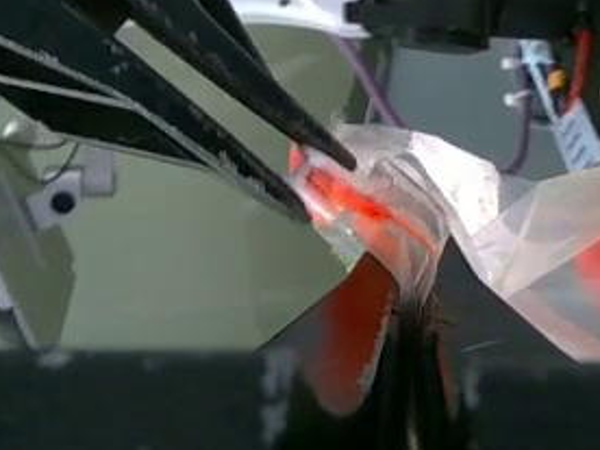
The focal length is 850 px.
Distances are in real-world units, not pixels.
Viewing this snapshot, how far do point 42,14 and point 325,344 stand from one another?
100mm

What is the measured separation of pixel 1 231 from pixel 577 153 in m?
0.399

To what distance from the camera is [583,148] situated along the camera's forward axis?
497 mm

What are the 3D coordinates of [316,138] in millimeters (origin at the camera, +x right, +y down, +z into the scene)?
(4, -18, 173)

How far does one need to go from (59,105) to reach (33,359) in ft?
0.556

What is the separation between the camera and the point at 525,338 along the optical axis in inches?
3.52

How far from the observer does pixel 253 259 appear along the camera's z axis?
5.225 feet

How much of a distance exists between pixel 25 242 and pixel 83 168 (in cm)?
7.9

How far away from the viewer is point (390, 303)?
0.336 ft

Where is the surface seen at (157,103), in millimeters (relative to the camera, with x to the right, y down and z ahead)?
(-27, -24, 170)

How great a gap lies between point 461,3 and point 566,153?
0.132 m

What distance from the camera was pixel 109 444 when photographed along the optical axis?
0.114 feet

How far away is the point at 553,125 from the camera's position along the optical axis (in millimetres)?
537

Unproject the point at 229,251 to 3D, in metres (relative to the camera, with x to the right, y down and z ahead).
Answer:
(-0.122, 0.043, 1.573)

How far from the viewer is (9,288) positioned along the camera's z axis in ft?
1.950

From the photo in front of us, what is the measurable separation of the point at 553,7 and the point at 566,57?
4.6 centimetres

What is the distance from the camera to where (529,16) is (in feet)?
1.571

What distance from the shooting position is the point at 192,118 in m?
0.173
